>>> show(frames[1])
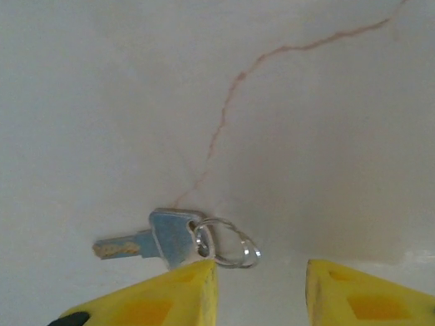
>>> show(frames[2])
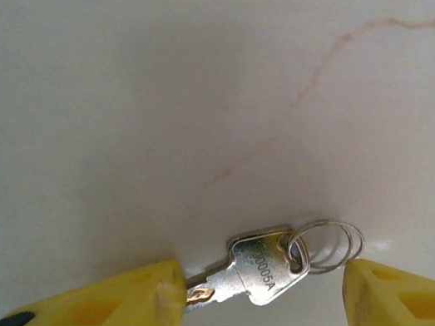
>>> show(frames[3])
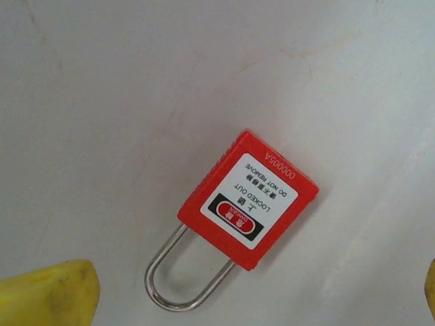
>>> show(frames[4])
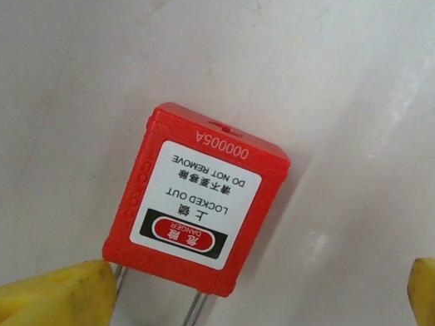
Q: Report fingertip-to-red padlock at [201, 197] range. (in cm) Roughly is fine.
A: 3 centimetres
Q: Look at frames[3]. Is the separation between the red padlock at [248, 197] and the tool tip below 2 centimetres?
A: no
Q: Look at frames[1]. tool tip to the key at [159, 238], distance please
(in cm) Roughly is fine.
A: 4 centimetres
